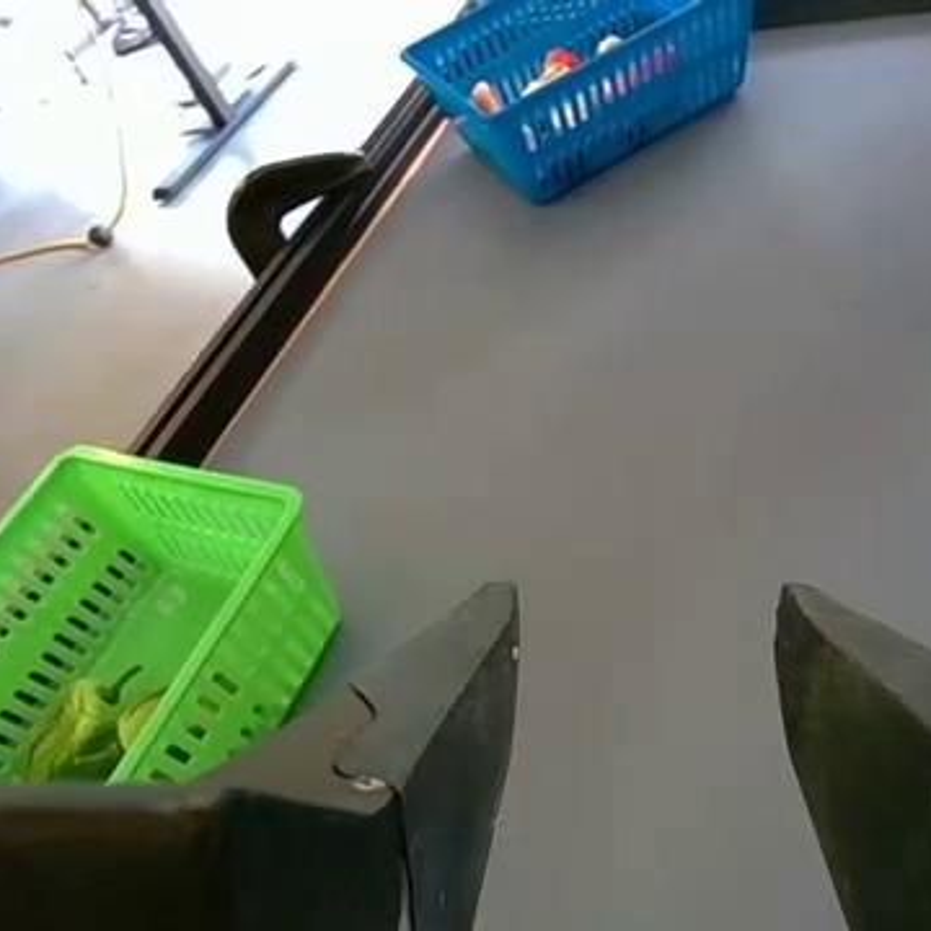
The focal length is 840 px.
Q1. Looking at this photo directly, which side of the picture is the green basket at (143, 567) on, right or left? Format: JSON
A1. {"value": "left"}

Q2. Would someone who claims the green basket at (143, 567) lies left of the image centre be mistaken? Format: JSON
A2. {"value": "no"}

